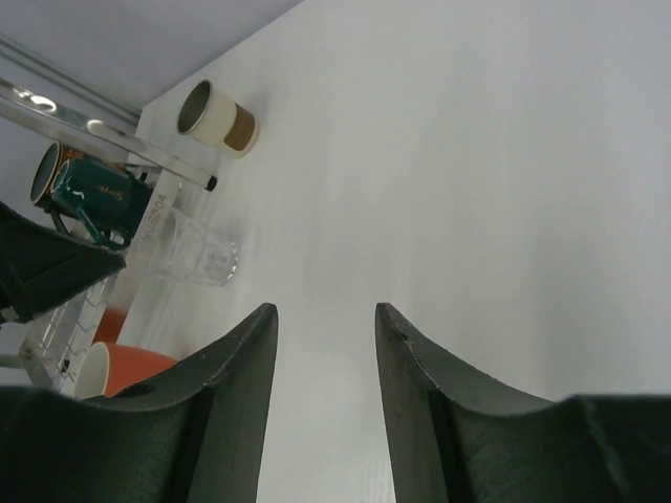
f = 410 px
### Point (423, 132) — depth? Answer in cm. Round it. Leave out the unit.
37

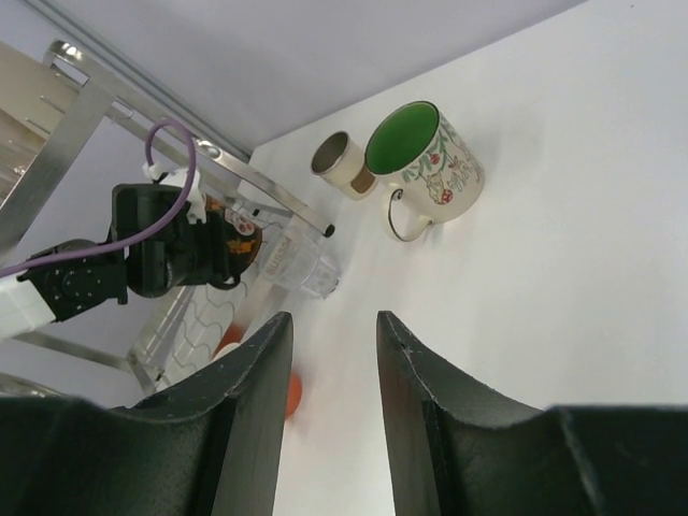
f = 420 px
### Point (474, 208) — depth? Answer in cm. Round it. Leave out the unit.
50

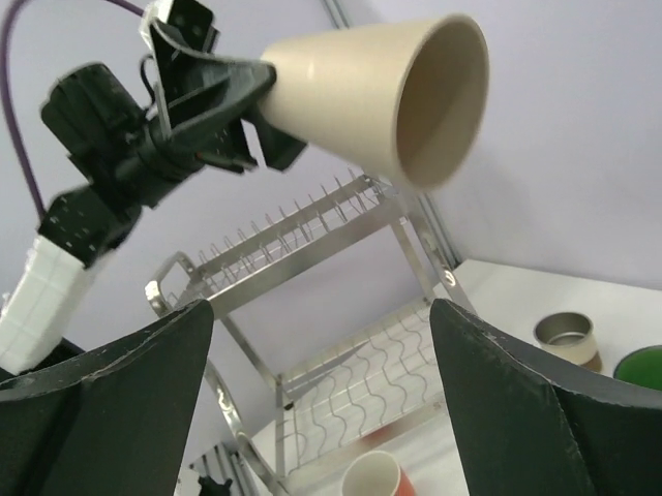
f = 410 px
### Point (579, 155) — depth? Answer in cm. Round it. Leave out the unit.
64

